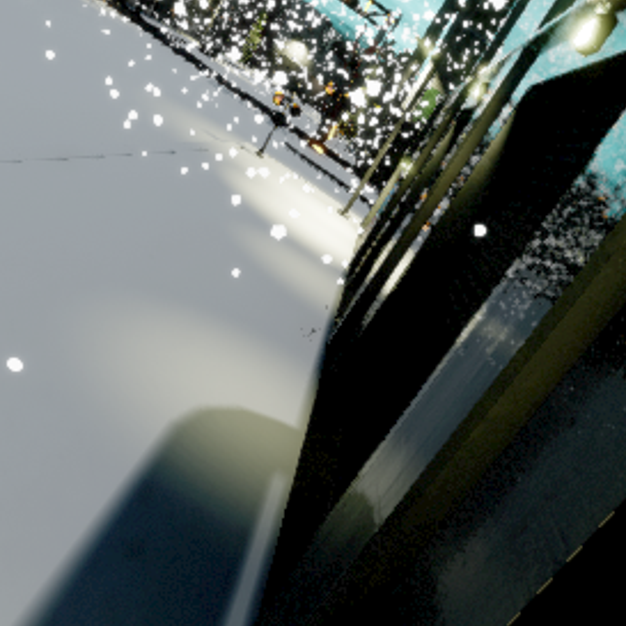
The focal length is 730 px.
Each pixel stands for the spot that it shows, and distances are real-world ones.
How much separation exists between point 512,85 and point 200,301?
5010 mm

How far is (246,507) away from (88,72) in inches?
813

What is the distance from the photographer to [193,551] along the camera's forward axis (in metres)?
4.97

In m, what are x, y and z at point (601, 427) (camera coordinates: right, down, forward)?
(0.99, 0.40, 2.45)

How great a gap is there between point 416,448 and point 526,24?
1337 centimetres

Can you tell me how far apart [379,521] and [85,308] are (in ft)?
16.9

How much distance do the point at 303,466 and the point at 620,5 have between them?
16.3 ft

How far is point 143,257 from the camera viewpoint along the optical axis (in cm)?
1022

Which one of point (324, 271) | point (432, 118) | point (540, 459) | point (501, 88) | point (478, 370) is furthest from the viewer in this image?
point (432, 118)

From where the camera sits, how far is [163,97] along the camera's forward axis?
29.4 meters

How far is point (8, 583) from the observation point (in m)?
3.81

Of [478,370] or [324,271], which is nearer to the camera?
[478,370]

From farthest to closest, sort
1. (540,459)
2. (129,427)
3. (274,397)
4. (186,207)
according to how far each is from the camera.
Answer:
(186,207) > (274,397) > (129,427) > (540,459)

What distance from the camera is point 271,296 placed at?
12.3 meters

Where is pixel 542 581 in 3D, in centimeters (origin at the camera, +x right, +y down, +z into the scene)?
(72, 84, 216)

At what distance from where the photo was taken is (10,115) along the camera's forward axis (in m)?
13.9

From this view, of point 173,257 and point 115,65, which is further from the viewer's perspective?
point 115,65

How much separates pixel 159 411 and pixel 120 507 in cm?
167

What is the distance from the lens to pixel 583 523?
2166mm

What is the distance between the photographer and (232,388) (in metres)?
7.99

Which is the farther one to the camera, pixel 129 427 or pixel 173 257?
pixel 173 257

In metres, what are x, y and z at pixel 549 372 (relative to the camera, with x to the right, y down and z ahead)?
(0.98, 0.26, 3.02)

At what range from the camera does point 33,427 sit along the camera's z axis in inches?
207
